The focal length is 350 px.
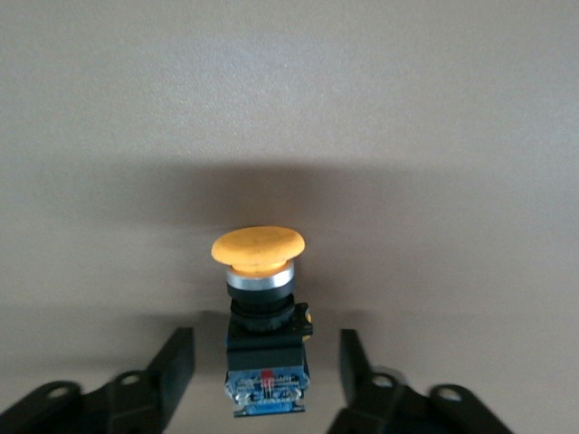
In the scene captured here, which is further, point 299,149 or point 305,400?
point 305,400

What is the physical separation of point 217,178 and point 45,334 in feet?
0.374

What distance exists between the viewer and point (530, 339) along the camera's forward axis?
18.6 cm

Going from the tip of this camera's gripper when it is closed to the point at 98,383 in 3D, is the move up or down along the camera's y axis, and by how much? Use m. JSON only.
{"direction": "down", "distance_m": 0.024}

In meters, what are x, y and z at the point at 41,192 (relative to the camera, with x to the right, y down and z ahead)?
(-0.112, -0.012, 0.155)

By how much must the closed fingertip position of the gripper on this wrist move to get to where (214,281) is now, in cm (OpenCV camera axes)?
(-2.6, -2.9, 0.5)

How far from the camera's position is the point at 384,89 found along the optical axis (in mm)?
156

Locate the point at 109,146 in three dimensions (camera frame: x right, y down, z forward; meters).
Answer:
(-0.080, -0.032, 0.153)

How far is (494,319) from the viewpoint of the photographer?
182 mm

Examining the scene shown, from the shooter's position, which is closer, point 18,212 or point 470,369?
point 18,212

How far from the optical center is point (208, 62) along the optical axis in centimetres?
14.9

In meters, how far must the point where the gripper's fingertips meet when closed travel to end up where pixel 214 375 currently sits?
0.039

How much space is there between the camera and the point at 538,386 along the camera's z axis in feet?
0.631

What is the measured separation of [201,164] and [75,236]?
0.221 ft

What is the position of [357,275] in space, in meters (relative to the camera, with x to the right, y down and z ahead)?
(0.033, 0.028, 0.173)

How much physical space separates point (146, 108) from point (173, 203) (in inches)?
1.70

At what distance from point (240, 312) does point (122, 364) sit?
7.5 cm

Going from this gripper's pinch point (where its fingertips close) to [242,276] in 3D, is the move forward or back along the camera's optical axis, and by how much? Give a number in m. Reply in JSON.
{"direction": "back", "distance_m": 0.020}

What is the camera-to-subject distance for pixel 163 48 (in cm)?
14.6

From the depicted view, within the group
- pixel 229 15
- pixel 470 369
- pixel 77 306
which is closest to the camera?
pixel 229 15

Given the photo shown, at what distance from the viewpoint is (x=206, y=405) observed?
182mm

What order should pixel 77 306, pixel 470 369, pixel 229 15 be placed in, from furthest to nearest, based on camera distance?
pixel 470 369 → pixel 77 306 → pixel 229 15

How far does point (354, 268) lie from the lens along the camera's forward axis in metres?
0.172

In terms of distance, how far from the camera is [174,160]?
0.511 ft

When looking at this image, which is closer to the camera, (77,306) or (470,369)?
(77,306)

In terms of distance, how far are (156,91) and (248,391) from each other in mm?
136

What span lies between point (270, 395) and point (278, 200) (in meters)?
0.087
